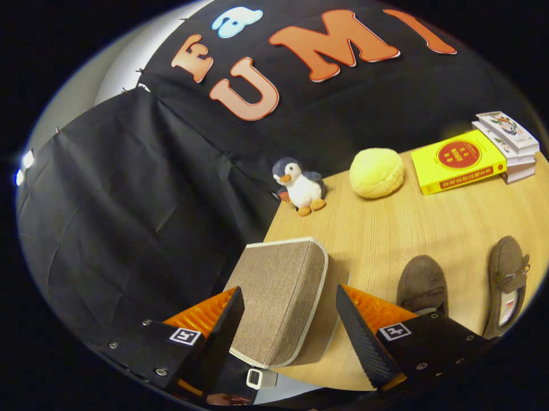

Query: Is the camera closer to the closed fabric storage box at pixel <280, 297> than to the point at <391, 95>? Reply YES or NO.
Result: YES
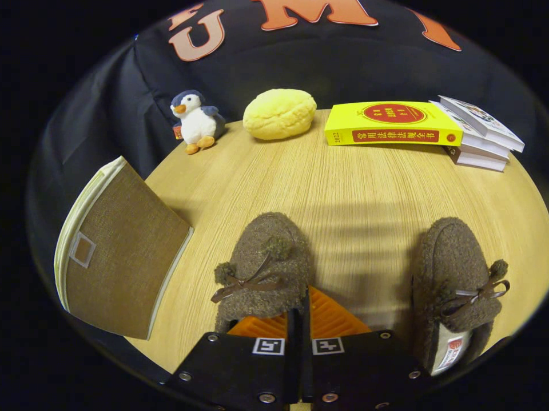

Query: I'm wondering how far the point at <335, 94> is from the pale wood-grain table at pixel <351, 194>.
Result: 45.7 centimeters
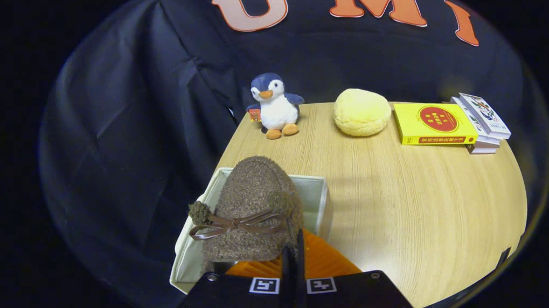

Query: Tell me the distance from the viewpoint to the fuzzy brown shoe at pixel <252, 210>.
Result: 13.2 centimeters
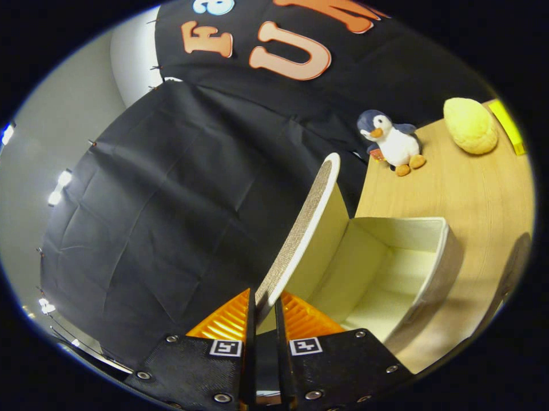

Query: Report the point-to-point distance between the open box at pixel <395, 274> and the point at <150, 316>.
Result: 92.0 centimeters
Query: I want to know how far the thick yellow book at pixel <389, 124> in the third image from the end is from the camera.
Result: 25.7 centimeters
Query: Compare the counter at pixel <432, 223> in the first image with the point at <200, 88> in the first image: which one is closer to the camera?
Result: the counter at pixel <432, 223> in the first image
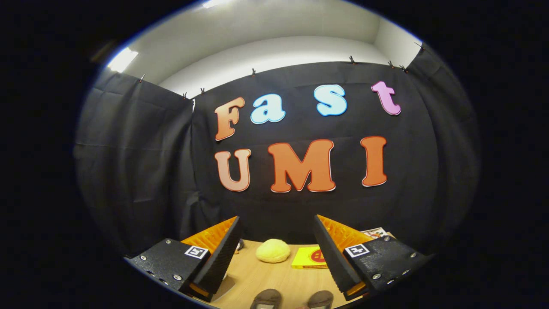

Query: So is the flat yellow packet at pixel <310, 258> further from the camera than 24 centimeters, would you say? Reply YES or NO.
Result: YES
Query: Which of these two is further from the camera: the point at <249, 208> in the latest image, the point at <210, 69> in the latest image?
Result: the point at <210, 69> in the latest image
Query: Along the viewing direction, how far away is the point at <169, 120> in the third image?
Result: 77.4 centimeters
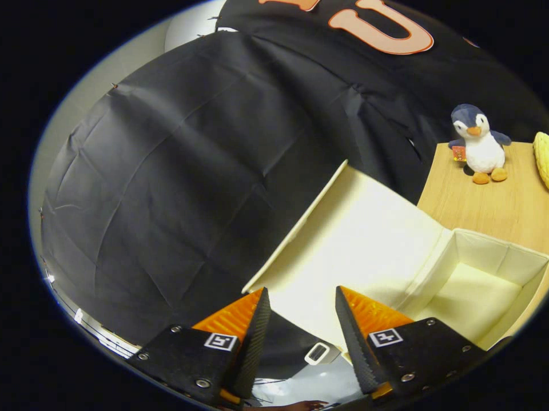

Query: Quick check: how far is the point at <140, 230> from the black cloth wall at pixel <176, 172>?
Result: 25.4 centimeters
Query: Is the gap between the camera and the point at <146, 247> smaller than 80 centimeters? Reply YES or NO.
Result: YES
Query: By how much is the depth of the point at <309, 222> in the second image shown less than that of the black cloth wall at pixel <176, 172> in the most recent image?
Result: 31.7 centimeters
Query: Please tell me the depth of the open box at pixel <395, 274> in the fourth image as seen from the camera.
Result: 31.5 centimeters
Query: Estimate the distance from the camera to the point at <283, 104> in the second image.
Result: 33.1 centimeters
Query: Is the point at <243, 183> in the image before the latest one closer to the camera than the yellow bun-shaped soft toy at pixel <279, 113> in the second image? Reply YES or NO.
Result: NO
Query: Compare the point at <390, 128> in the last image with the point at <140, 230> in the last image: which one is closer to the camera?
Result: the point at <140, 230> in the last image
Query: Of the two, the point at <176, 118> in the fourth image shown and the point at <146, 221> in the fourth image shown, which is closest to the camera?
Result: the point at <146, 221> in the fourth image shown
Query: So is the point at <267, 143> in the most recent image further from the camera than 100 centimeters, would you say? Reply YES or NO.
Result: NO
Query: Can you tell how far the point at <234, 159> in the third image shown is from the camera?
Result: 56.9 centimeters
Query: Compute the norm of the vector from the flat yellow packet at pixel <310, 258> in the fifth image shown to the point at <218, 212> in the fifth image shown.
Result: 82.6 centimeters
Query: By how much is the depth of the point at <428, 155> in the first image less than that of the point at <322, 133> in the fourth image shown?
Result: 48.1 centimeters
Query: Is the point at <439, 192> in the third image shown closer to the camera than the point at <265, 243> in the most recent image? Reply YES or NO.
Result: YES
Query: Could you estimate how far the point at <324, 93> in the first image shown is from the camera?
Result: 54.8 centimeters
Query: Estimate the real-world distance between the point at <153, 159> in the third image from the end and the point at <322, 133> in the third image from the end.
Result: 85.4 centimeters
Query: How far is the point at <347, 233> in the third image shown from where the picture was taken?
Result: 30.9 centimeters
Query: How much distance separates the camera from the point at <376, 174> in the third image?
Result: 37.6 centimeters
